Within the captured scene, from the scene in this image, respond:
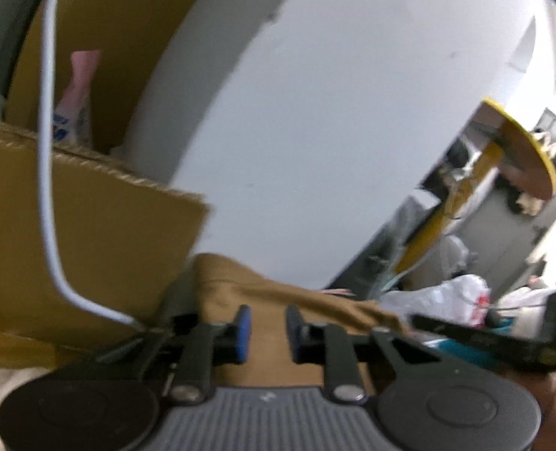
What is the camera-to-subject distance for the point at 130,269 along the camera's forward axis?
0.192 metres

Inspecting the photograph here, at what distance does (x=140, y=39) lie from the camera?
0.323m

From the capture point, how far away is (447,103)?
0.229 meters

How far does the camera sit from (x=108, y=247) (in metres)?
0.172

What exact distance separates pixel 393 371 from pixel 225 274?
0.608 feet

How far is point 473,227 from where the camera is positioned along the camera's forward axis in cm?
212.9

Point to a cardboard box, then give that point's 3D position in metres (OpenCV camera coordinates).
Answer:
(82, 225), at (-0.132, -0.002, 0.153)

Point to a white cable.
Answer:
(45, 168)

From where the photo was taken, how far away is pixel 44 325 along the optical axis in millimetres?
198

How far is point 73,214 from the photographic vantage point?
0.481ft

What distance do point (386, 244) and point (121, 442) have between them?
0.408m

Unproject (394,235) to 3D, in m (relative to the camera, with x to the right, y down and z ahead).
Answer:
(0.176, 0.014, 0.391)

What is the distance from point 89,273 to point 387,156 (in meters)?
0.284

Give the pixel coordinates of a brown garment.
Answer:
(289, 292)

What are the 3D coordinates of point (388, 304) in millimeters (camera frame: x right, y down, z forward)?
(291, 203, 659)

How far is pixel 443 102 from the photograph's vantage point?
8.91 inches

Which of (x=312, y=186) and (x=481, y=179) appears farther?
(x=481, y=179)

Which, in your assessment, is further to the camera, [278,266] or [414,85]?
[278,266]

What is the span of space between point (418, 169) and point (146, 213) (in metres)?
0.282

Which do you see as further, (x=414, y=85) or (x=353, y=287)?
(x=353, y=287)

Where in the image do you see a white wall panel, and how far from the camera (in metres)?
[344,131], 0.206 metres
